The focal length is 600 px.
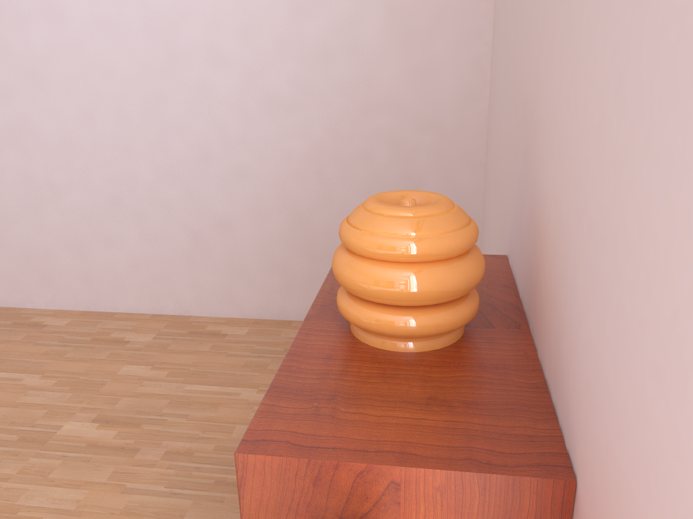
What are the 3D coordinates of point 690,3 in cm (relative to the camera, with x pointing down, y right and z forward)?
(-18, 24, 41)

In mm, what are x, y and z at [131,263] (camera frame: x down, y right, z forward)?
(19, -939, 2622)

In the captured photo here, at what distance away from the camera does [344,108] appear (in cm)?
227

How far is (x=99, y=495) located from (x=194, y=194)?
4.13ft

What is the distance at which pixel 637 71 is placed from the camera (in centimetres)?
52

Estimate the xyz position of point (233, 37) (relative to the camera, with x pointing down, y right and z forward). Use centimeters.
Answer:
(-83, -42, 224)

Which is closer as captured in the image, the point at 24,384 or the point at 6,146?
the point at 24,384

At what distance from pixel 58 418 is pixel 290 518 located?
56.8 inches

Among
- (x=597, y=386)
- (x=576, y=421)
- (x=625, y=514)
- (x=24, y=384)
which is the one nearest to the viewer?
(x=625, y=514)

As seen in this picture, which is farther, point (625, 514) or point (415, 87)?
point (415, 87)

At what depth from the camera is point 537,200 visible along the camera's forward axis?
1028 mm

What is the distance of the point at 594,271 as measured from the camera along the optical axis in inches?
25.3

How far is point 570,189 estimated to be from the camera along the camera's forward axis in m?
0.77

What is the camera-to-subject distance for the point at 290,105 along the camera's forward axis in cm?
229

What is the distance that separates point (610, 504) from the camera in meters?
0.56

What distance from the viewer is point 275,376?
36.5 inches

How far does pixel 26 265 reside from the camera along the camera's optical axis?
271 cm

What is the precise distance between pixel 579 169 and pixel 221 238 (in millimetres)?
1964

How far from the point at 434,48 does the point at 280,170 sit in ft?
2.43

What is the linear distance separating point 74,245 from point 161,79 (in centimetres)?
85

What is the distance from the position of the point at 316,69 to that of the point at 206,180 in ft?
2.08

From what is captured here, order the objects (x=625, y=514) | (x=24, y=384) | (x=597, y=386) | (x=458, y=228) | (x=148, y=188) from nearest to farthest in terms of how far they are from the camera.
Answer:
(x=625, y=514) → (x=597, y=386) → (x=458, y=228) → (x=24, y=384) → (x=148, y=188)

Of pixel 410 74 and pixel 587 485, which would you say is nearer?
pixel 587 485
